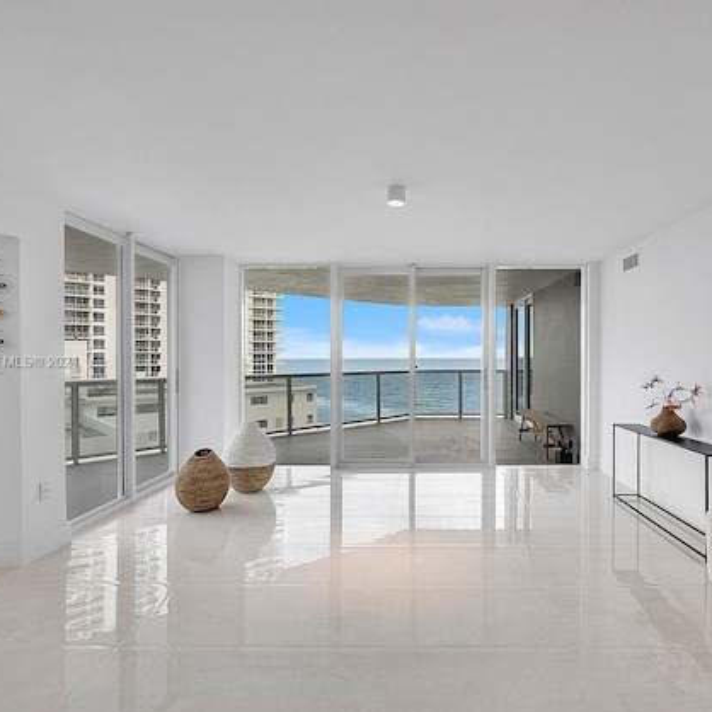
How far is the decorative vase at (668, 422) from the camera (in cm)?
432.8
